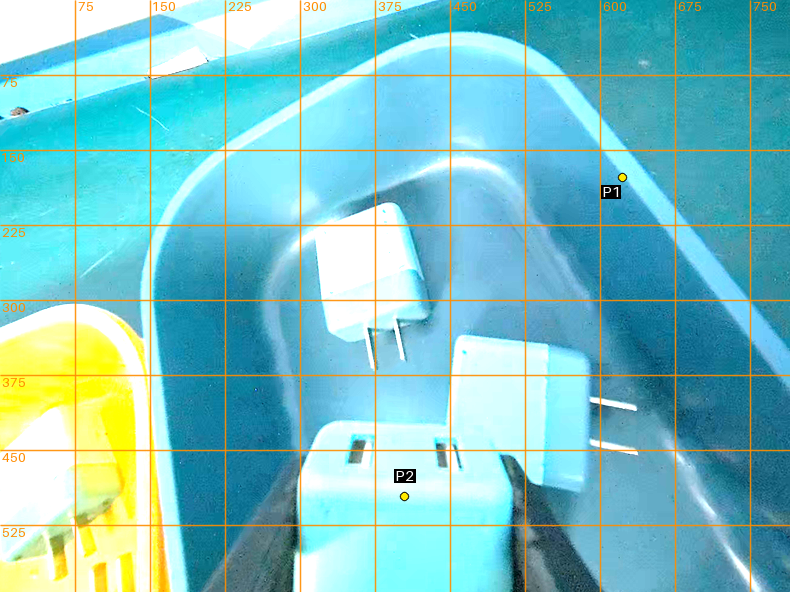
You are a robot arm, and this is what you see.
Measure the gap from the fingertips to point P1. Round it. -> 0.10m
